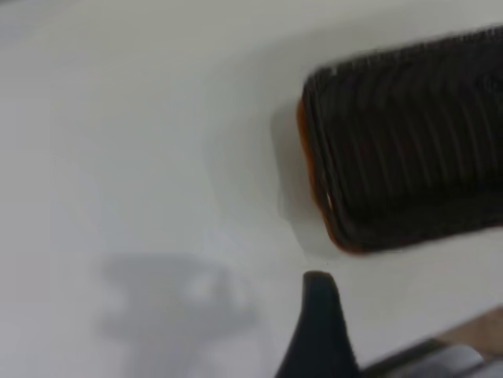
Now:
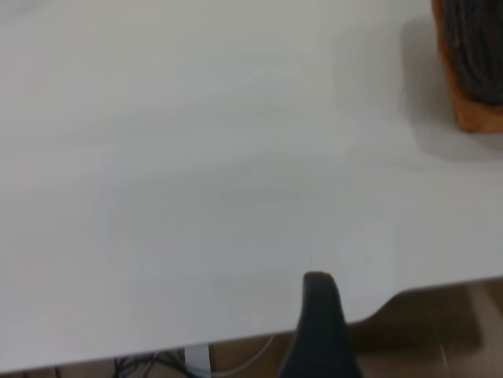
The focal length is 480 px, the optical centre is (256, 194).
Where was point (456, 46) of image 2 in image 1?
[325, 192]
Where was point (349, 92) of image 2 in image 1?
[230, 203]
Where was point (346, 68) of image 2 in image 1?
[222, 176]
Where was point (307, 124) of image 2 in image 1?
[195, 246]
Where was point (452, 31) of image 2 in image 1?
[320, 176]
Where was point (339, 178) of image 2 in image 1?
[236, 299]
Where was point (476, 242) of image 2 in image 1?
[360, 335]
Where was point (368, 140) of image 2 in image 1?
[256, 253]
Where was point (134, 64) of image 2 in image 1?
out of view
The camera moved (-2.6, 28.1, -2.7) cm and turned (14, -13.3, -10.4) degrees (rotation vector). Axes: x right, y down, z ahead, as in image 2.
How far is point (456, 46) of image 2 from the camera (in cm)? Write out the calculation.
Same point in image 1: (325, 192)
Lens distortion: small
Without the rotation = (325, 192) rotated by (-14, 13.3, 10.4) degrees = (437, 340)
Shift in y = 340 - 46 = 294 px
Pixels from centre = 340 - 194 = 146 px
Depth = (focal length · move down - pixels from centre · move ahead) / shift = (480 · 28.1 - 146 · (-2.7)) / 294 = (13488 - (-394.2)) / 294 = 13882.2 / 294 = 47.2 cm
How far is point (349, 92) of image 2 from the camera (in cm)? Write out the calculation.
Same point in image 1: (230, 203)
Lens distortion: small
Without the rotation = (230, 203) rotated by (-14, 13.3, 10.4) degrees = (331, 329)
Shift in y = 329 - 92 = 237 px
Pixels from centre = 329 - 194 = 135 px
Depth = (focal length · move down - pixels from centre · move ahead) / shift = (480 · 28.1 - 135 · (-2.7)) / 237 = (13488 - (-364.5)) / 237 = 13852.5 / 237 = 58.4 cm
